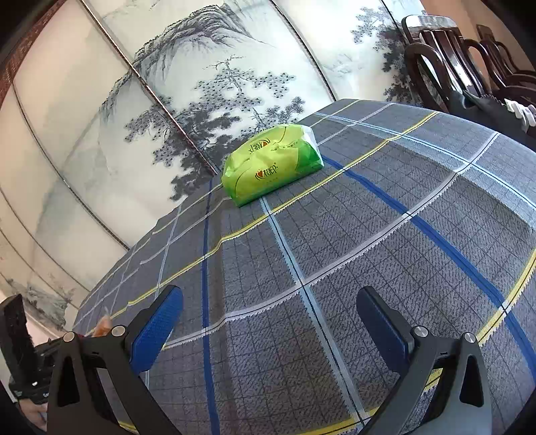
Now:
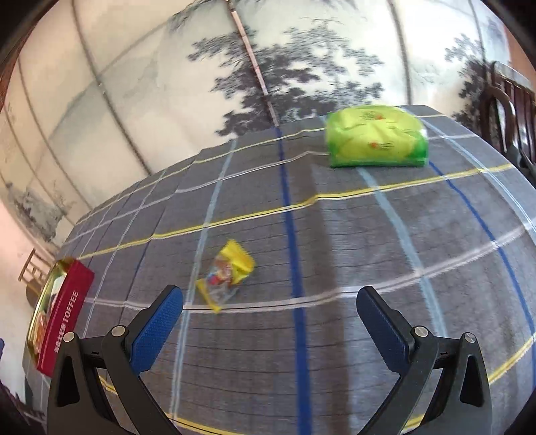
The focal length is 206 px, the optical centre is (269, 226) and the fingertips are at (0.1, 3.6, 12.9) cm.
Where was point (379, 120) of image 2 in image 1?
[264, 147]
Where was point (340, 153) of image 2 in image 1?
[237, 193]
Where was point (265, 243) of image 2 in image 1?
[189, 290]
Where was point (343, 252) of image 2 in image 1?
[234, 283]
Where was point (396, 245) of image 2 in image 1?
[280, 262]
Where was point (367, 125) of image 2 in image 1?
[252, 157]
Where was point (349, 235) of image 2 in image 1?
[241, 266]
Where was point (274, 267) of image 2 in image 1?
[194, 307]
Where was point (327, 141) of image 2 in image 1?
[225, 186]
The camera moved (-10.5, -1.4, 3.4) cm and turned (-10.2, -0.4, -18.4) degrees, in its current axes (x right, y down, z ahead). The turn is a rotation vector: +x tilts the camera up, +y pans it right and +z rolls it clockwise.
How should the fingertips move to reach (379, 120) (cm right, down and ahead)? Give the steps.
In image 1: (264, 147)
Lens distortion: too large to triangulate
Depth by eye ≈ 21.2 cm
Right of the camera ≈ 14.1 cm
Down from the camera ≈ -13.6 cm
Offset = (right, down, depth) - fingertips = (14.1, -13.6, 21.2) - (0.1, 3.6, 12.9) = (14.0, -17.2, 8.3) cm
Would closing now pinch that exact spot? no
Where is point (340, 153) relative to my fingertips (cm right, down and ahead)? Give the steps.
In image 1: (237, 193)
Lens distortion: too large to triangulate
Depth by eye ≈ 23.2 cm
Right of the camera ≈ 8.8 cm
Down from the camera ≈ -9.0 cm
Offset = (right, down, depth) - fingertips = (8.8, -9.0, 23.2) - (0.1, 3.6, 12.9) = (8.7, -12.6, 10.3) cm
Would closing now pinch that exact spot? no
